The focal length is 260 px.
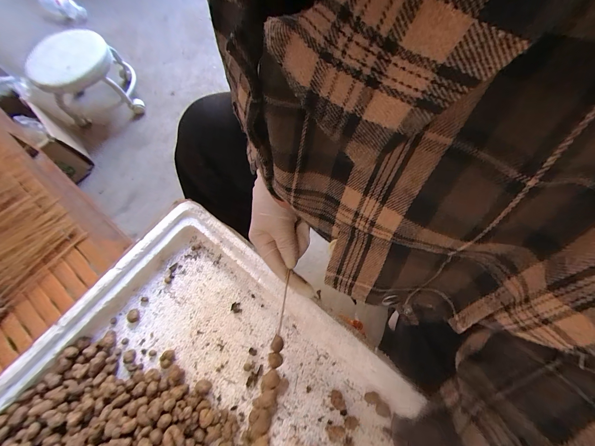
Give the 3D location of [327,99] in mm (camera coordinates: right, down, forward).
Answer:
(11, -45, 95)

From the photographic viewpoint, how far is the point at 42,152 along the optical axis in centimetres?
76.5

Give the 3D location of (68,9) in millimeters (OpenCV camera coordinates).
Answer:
(-1070, -1001, 1221)

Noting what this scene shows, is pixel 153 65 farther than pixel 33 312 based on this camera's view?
Yes

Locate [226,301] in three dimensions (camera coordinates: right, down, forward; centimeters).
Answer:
(-9.9, 11.0, 36.6)

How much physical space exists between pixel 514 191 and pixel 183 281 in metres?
0.39

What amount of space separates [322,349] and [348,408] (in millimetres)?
70

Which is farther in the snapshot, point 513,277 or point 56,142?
point 56,142

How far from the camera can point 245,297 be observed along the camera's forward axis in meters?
0.37

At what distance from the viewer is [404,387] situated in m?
0.29

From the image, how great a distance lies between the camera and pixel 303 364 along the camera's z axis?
33.3cm

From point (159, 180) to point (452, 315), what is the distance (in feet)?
3.15

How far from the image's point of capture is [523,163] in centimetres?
9.4

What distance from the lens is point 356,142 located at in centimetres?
10.5

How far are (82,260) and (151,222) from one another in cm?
40.6

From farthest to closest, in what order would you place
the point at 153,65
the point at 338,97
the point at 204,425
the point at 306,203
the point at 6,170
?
the point at 153,65
the point at 6,170
the point at 204,425
the point at 306,203
the point at 338,97

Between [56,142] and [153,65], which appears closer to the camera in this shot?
[56,142]

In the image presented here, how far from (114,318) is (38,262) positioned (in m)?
0.19

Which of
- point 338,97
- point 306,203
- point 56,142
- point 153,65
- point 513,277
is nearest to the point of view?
point 338,97

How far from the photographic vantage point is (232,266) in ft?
1.25

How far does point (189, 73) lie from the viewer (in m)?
1.09

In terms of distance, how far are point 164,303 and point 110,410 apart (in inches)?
4.98

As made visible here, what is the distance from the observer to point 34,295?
1.369 ft
